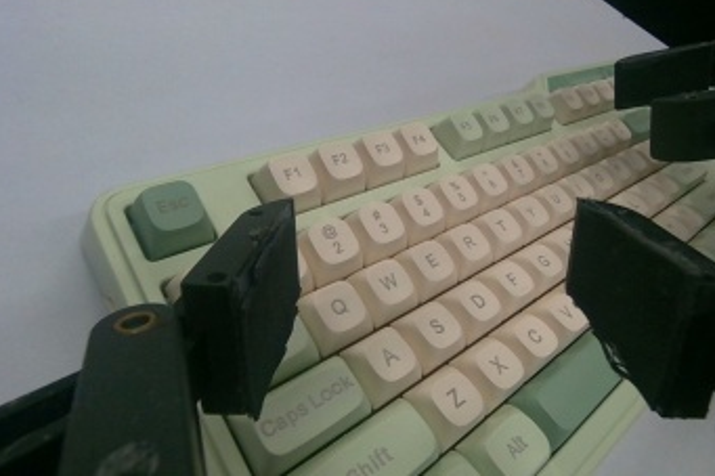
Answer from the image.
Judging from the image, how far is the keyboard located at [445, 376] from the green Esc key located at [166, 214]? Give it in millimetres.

88 millimetres

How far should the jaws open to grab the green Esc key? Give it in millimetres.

19 millimetres

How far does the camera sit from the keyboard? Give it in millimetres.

126 millimetres

